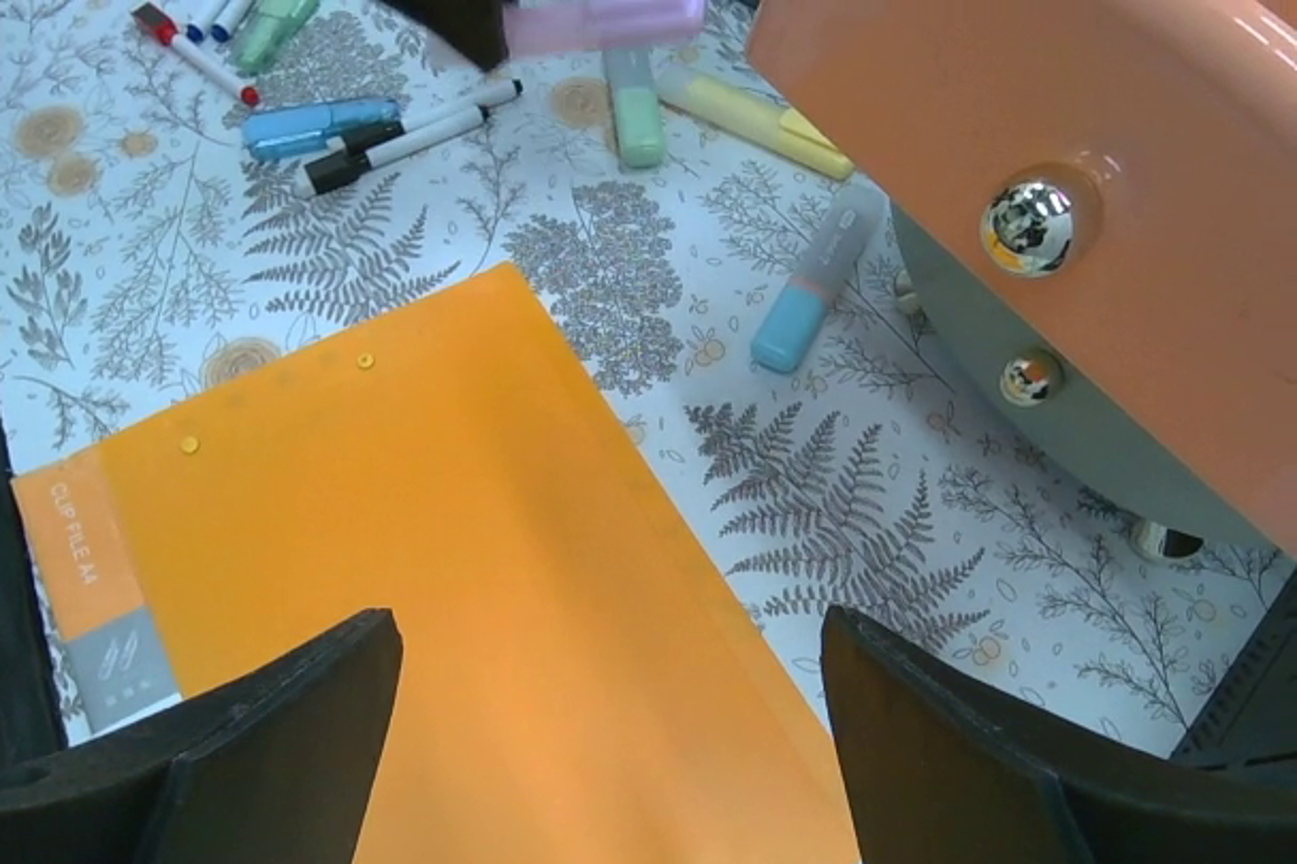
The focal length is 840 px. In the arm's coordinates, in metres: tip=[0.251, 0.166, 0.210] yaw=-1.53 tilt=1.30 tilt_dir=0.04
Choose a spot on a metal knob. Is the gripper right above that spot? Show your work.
Metal knob: at (1029, 218)
Going straight down, the gripper lands at: (619, 777)
Error right in the image: about 0.086 m
Error up in the image: about 0.083 m
Image right, in the arm's axes = (cos(yaw), sin(yaw)) = (cos(-1.53), sin(-1.53)) = (0.041, -0.999)
Image up, in the arm's axes = (-sin(yaw), cos(yaw)) = (0.999, 0.041)
Move = error right * image right + error up * image up = 0.086 * (0.041, -0.999) + 0.083 * (0.999, 0.041) = (0.086, -0.083) m
New position = tip + move = (0.251, 0.166) + (0.086, -0.083) = (0.337, 0.083) m
Distance to move = sqrt(0.086^2 + (-0.083)^2) = 0.120 m
Lined up (within 0.02 m)? 0.120 >= 0.02, so no
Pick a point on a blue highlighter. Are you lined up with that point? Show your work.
Blue highlighter: at (792, 325)
Going straight down, the gripper lands at: (619, 777)
Error right in the image: about 0.080 m
Error up in the image: about 0.198 m
Image right, in the arm's axes = (cos(yaw), sin(yaw)) = (cos(-1.53), sin(-1.53)) = (0.041, -0.999)
Image up, in the arm's axes = (-sin(yaw), cos(yaw)) = (0.999, 0.041)
Move = error right * image right + error up * image up = 0.080 * (0.041, -0.999) + 0.198 * (0.999, 0.041) = (0.201, -0.072) m
New position = tip + move = (0.251, 0.166) + (0.201, -0.072) = (0.452, 0.094) m
Distance to move = sqrt(0.201^2 + (-0.072)^2) = 0.214 m
Lined up (within 0.02 m)? 0.214 >= 0.02, so no
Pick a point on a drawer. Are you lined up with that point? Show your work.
Drawer: at (1153, 107)
Going straight down, the gripper lands at: (619, 777)
Error right in the image: about 0.100 m
Error up in the image: about 0.086 m
Image right, in the arm's axes = (cos(yaw), sin(yaw)) = (cos(-1.53), sin(-1.53)) = (0.041, -0.999)
Image up, in the arm's axes = (-sin(yaw), cos(yaw)) = (0.999, 0.041)
Move = error right * image right + error up * image up = 0.100 * (0.041, -0.999) + 0.086 * (0.999, 0.041) = (0.090, -0.096) m
New position = tip + move = (0.251, 0.166) + (0.090, -0.096) = (0.341, 0.070) m
Distance to move = sqrt(0.090^2 + (-0.096)^2) = 0.132 m
Lined up (within 0.02 m)? 0.132 >= 0.02, so no
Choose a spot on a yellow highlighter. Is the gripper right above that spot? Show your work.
Yellow highlighter: at (722, 105)
Going straight down, the gripper lands at: (619, 777)
Error right in the image: about 0.056 m
Error up in the image: about 0.344 m
Image right, in the arm's axes = (cos(yaw), sin(yaw)) = (cos(-1.53), sin(-1.53)) = (0.041, -0.999)
Image up, in the arm's axes = (-sin(yaw), cos(yaw)) = (0.999, 0.041)
Move = error right * image right + error up * image up = 0.056 * (0.041, -0.999) + 0.344 * (0.999, 0.041) = (0.346, -0.042) m
New position = tip + move = (0.251, 0.166) + (0.346, -0.042) = (0.597, 0.124) m
Distance to move = sqrt(0.346^2 + (-0.042)^2) = 0.349 m
Lined up (within 0.02 m)? 0.349 >= 0.02, so no
